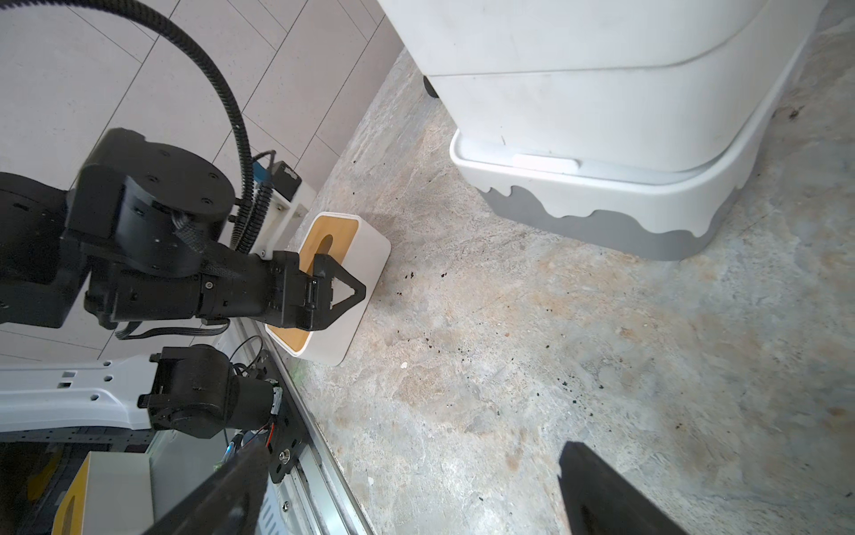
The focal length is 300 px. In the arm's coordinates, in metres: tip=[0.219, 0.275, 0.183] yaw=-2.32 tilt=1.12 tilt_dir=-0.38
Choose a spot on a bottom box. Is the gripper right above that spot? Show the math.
Bottom box: at (601, 217)
Going straight down, the gripper lands at: (560, 467)
Offset right in the picture ≈ 0.072 m
Offset up in the picture ≈ 0.135 m
Picture right, in the arm's axes = (cos(yaw), sin(yaw)) = (cos(-2.32), sin(-2.32)) = (-0.681, -0.732)
Picture up, in the arm's axes = (-sin(yaw), cos(yaw)) = (0.732, -0.681)
Move = offset right × picture right + offset up × picture up = 0.072 × (-0.681, -0.732) + 0.135 × (0.732, -0.681) = (0.050, -0.145) m
New position = tip + move = (0.219, 0.275) + (0.050, -0.145) = (0.269, 0.130) m
Length of the move = √(0.050² + (-0.145)²) = 0.153 m
Lined up (within 0.02 m)? 0.153 ≥ 0.02, so no
